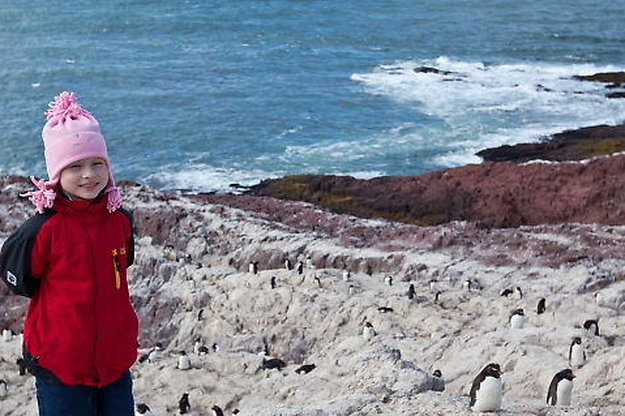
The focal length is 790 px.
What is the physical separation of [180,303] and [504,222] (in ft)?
39.9

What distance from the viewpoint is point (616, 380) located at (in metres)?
12.0

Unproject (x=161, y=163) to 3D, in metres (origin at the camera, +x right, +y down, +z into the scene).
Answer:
(-7.75, -2.25, 40.92)

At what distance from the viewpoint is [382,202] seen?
30.3 m

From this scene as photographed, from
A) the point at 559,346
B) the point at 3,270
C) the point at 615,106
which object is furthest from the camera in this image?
the point at 615,106

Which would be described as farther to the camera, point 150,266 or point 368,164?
point 368,164

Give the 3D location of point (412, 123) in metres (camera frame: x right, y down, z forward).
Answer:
(6.00, -5.03, 47.51)

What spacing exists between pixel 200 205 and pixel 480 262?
32.1 ft

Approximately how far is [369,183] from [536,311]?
15624mm

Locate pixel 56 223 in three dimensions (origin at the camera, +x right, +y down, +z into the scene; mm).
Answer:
(-1562, 98, 4865)

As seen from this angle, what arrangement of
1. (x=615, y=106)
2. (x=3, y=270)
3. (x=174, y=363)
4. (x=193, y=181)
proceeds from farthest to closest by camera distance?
1. (x=615, y=106)
2. (x=193, y=181)
3. (x=174, y=363)
4. (x=3, y=270)

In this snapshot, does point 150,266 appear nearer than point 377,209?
Yes

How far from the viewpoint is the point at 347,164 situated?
40.1m

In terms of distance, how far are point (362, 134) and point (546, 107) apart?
12.4m

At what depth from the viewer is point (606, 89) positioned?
174ft

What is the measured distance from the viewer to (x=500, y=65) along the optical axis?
2531 inches

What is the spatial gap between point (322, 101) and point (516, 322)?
1534 inches

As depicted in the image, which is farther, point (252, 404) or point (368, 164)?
point (368, 164)

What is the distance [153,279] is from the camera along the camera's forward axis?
881 inches

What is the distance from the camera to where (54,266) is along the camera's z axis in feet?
16.0

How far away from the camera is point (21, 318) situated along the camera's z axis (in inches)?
908

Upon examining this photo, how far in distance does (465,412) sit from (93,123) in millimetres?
5950

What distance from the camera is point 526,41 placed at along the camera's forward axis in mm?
74892
